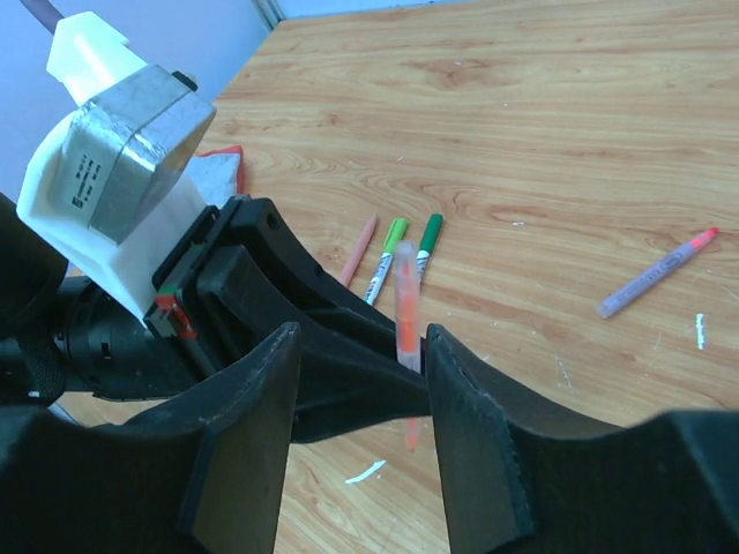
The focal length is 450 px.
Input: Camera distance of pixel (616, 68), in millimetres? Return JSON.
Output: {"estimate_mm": 448}
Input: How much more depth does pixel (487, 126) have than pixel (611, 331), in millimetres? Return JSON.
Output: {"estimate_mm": 159}
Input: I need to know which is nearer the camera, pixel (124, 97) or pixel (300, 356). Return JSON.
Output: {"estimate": "pixel (124, 97)"}
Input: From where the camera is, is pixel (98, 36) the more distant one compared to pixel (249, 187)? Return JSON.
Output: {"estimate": false}
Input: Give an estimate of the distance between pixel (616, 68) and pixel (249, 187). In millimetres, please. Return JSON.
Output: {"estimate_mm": 435}
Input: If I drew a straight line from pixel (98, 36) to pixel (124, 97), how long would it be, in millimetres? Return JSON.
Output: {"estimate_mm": 40}
